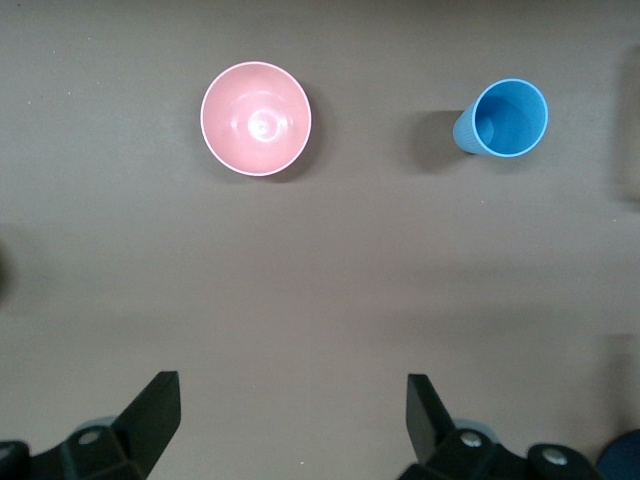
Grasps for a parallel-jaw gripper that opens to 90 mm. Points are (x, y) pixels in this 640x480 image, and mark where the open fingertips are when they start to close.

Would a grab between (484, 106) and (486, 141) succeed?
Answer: No

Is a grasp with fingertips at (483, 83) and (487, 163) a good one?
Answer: Yes

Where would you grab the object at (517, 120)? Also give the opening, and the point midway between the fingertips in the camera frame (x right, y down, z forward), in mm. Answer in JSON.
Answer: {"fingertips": [[483, 85], [498, 162]], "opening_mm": 90, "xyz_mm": [195, -135, 444]}

